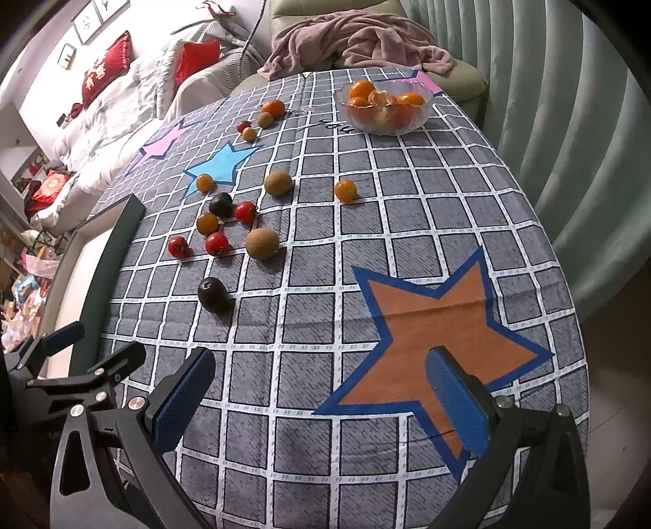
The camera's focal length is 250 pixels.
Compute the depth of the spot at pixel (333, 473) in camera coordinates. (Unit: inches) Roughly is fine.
about 4in

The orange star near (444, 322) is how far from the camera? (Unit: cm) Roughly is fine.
about 15cm

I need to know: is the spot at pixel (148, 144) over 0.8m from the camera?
nope

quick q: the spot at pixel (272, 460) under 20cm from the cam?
yep

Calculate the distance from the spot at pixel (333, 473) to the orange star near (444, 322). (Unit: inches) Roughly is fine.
about 5in

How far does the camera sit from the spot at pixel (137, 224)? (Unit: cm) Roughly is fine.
about 28cm

